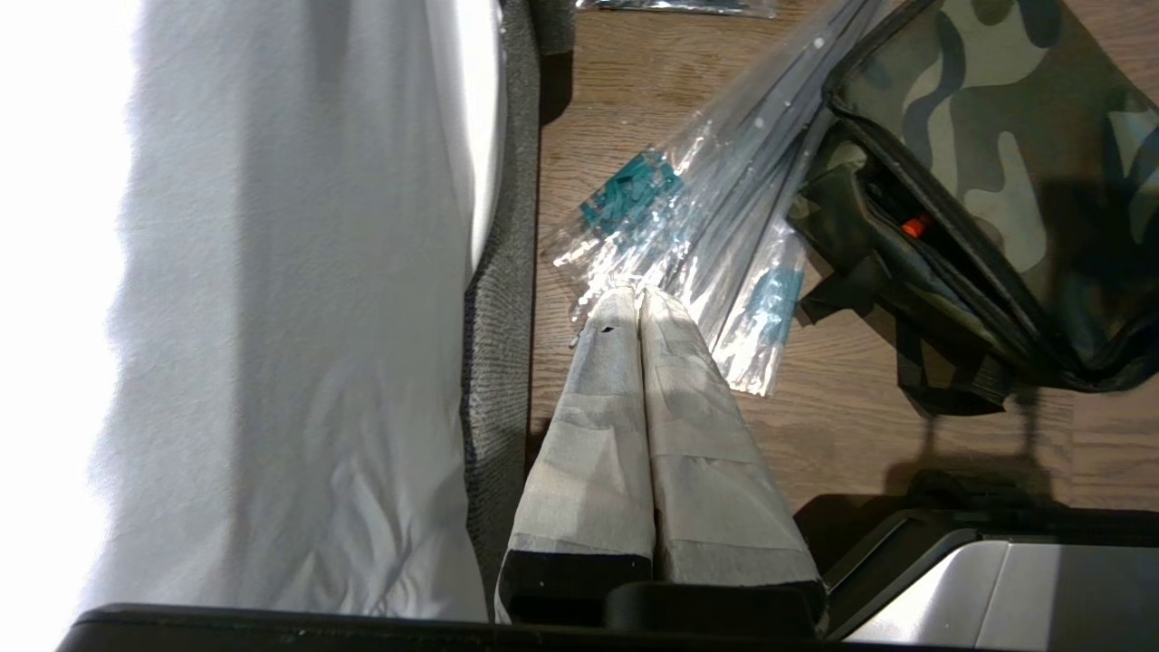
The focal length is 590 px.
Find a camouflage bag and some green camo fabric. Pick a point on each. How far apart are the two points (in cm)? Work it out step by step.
Camouflage bag: at (975, 211), depth ≈ 46.6 cm
Green camo fabric: at (991, 84), depth ≈ 46.7 cm
Offset across the image ≈ 10.4 cm
Depth offset = 46.7 − 46.6 = 0.1 cm
Total distance = √(offset across the image² + depth offset²) = √(10.4² + 0.1²) = 10.4 cm
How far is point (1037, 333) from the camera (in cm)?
46.6
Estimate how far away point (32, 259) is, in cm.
9.1
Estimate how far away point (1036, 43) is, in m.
0.47
